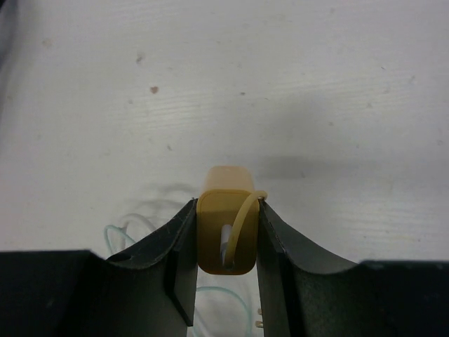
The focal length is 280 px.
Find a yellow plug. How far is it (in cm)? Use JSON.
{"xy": [229, 193], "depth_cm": 11.7}
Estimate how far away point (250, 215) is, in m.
0.119
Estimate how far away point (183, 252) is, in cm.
8.8
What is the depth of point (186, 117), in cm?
22.0
